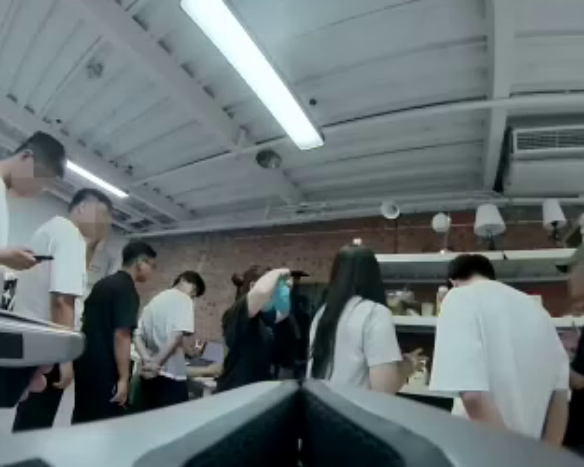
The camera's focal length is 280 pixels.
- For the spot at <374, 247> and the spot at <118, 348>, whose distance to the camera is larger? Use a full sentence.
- As for the spot at <374, 247> and the spot at <118, 348>, the farther away is the spot at <374, 247>.
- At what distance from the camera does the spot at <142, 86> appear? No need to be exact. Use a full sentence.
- The distance from the camera to the spot at <142, 86> is 6 feet.
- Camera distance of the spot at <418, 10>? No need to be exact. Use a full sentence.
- Relative to the camera, the spot at <418, 10> sits at a depth of 4 feet.
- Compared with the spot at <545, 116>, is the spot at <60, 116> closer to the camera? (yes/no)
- no
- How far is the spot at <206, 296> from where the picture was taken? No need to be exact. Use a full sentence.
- The z-distance from the camera to the spot at <206, 296> is 11 feet.
